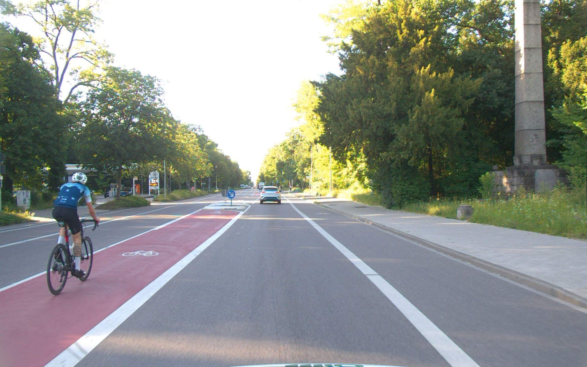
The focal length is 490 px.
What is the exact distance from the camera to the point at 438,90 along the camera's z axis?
25067 millimetres

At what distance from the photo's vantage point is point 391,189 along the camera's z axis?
92.5 ft

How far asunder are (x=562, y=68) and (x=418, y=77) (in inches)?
282

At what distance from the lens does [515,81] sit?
26408 millimetres

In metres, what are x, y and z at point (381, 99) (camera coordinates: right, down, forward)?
(4.21, -3.93, 25.05)

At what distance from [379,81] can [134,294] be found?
72.5 ft

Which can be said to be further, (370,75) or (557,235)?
(370,75)

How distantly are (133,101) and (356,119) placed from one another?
69.6 feet

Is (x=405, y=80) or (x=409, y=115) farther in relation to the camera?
(x=405, y=80)

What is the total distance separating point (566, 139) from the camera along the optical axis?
24.9 m

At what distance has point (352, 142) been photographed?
2987cm

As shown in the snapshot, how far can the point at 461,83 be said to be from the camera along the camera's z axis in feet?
84.2

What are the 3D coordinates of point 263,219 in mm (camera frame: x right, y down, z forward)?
(-1557, 1691, 22371)

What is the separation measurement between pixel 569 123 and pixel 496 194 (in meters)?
4.74

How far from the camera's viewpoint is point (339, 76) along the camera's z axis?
1189 inches

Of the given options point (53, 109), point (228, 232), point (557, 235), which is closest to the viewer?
point (557, 235)

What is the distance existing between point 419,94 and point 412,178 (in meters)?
5.24

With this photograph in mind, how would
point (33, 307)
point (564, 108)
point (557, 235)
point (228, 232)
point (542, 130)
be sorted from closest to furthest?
point (33, 307) < point (557, 235) < point (228, 232) < point (564, 108) < point (542, 130)

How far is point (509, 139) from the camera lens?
92.6 feet

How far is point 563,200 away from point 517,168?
7645 millimetres

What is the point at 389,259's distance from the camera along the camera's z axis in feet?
33.8

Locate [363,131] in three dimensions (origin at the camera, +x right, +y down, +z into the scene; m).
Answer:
(3.38, -2.43, 25.70)

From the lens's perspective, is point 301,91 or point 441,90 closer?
point 441,90
